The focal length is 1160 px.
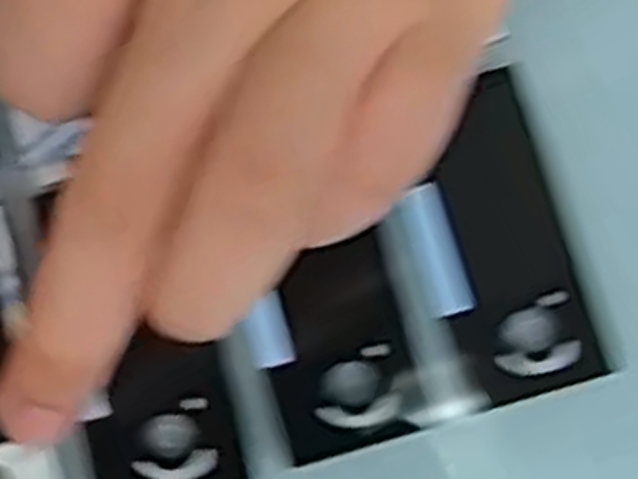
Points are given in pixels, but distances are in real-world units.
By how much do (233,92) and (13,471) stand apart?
8.3 centimetres

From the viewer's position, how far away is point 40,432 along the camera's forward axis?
20.0 centimetres

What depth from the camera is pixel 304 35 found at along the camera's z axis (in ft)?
0.54

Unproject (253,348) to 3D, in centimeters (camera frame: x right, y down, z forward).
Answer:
(-1.1, 1.9, 20.8)

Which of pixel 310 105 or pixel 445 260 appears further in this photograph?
pixel 445 260

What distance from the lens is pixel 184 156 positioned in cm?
16.4

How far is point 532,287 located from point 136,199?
0.256 ft

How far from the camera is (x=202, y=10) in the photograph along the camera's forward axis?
0.16m

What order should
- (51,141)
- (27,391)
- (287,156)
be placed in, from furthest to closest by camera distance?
(51,141) → (27,391) → (287,156)

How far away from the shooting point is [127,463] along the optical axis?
205 millimetres

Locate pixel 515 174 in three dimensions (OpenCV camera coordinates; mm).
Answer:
(36, -12, 212)

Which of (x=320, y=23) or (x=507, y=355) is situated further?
(x=507, y=355)

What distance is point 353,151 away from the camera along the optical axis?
0.17m

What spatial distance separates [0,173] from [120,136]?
0.189 ft

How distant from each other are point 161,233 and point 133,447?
0.05m

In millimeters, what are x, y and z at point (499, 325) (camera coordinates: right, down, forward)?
(32, 15, 207)

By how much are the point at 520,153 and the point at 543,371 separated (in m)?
0.04

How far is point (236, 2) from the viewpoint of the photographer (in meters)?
0.16

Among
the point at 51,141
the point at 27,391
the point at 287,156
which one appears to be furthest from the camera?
the point at 51,141

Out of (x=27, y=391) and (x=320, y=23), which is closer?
(x=320, y=23)

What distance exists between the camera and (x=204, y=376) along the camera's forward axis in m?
0.21

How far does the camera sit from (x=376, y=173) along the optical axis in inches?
6.63
